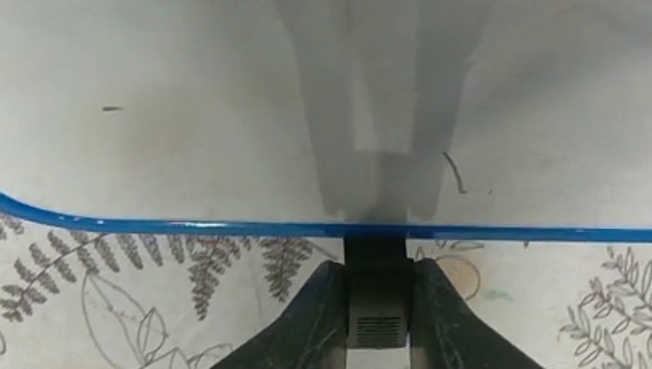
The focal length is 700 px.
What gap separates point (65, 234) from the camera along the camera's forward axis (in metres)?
0.168

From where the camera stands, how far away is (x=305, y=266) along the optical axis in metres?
0.165

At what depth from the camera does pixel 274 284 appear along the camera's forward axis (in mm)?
166

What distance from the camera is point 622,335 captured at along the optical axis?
0.163 meters

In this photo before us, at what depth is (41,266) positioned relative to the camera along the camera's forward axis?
0.168 meters

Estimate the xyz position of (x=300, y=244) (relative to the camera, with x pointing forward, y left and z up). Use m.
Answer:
(0.165, 0.006, -0.014)

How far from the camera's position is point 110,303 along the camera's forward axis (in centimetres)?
16.8

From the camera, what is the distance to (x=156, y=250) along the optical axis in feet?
0.548

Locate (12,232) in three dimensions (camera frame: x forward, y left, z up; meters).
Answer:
(0.169, 0.073, -0.011)

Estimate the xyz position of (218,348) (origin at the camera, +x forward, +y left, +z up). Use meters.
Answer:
(0.168, 0.025, -0.039)

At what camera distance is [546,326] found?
164 millimetres

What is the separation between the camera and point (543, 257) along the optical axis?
163 mm
